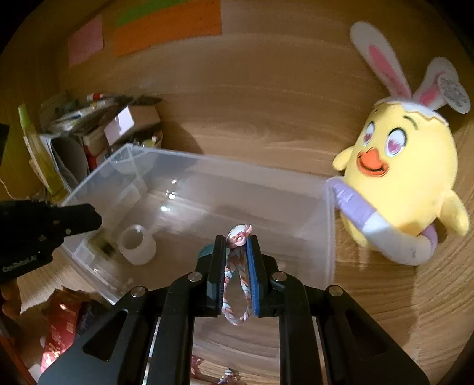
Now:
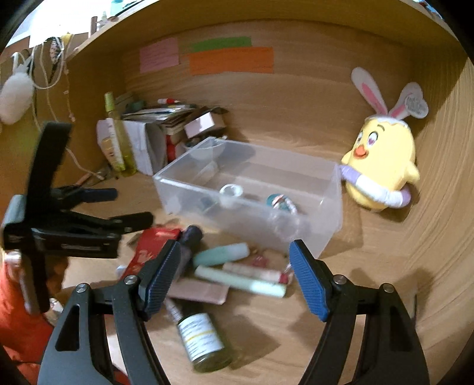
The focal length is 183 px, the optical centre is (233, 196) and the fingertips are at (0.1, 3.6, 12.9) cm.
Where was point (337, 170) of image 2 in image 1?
[329, 192]
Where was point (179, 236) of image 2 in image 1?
[79, 316]
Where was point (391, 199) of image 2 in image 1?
[415, 258]
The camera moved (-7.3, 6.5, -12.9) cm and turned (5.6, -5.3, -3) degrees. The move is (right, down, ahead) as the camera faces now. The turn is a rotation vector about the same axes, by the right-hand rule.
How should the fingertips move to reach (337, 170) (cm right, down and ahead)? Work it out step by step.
Match in image 1: (329, 192)
Lens distortion: too large to triangulate
Estimated depth ~ 25.9 cm
Right of the camera ~ 16.7 cm
Down from the camera ~ -4.3 cm
From the fingertips = (right, down, depth) - fingertips = (16.7, -4.3, 25.9) - (0.1, 3.6, 12.9) = (16.6, -7.9, 13.0) cm
Between the fingers? no
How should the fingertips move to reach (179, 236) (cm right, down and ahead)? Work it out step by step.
Match in image 1: (79, 316)
Lens distortion: too large to triangulate
Estimated depth ~ 23.2 cm
Right of the camera ~ -7.2 cm
Down from the camera ~ 5.3 cm
From the fingertips = (right, down, depth) - fingertips = (-7.2, 5.3, 23.2) - (0.1, 3.6, 12.9) = (-7.3, 1.7, 10.3) cm
Between the fingers? no
